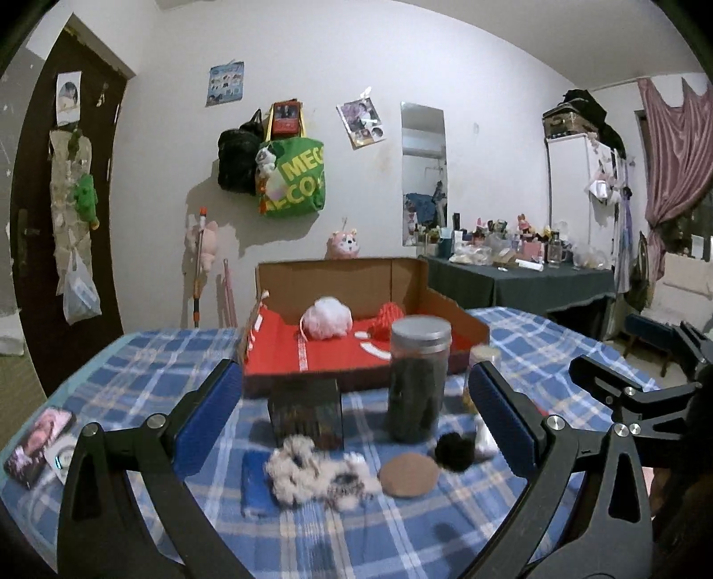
Between pixel (396, 261) and pixel (224, 450), the one lying at greater depth is pixel (396, 261).
Of pixel (465, 261) and pixel (403, 195), the camera is closer to pixel (465, 261).
Along the camera's viewing axis, pixel (247, 374) is 31.0 centimeters out.
The distance from the camera to pixel (403, 393) comes out to 24.1 centimeters.
